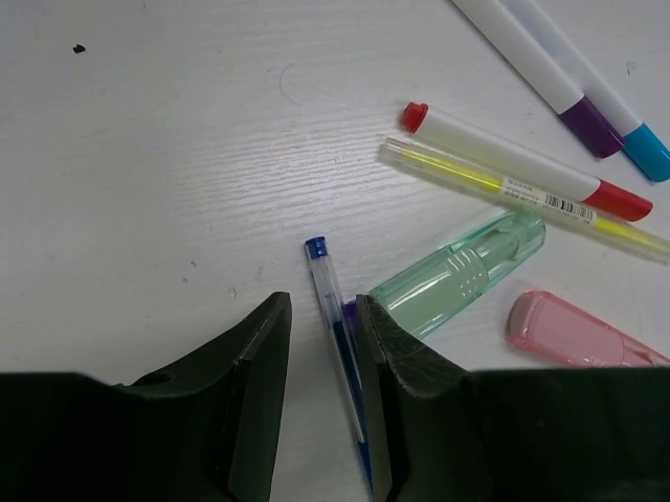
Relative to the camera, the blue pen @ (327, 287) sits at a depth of 17 centimetres.
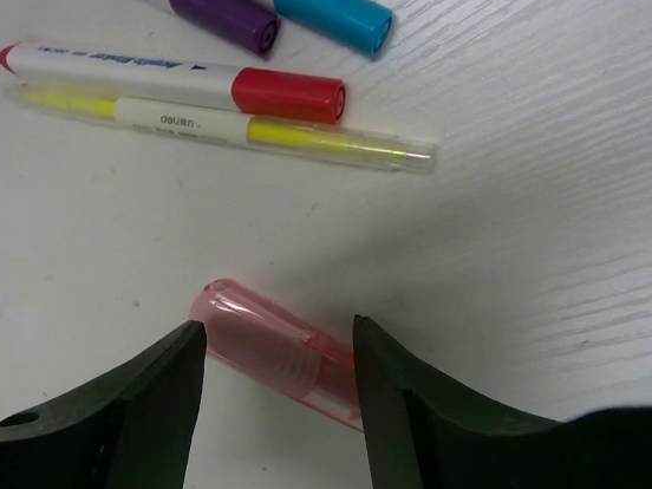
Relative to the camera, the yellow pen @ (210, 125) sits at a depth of 14 centimetres.
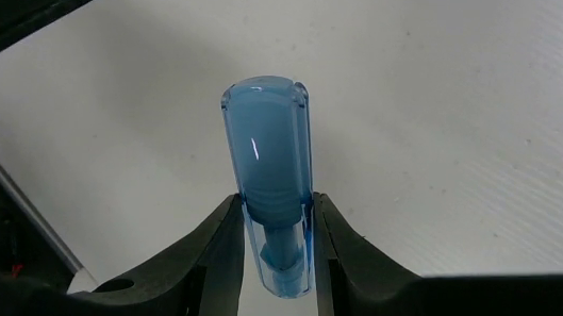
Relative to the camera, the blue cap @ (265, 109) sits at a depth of 13 centimetres.
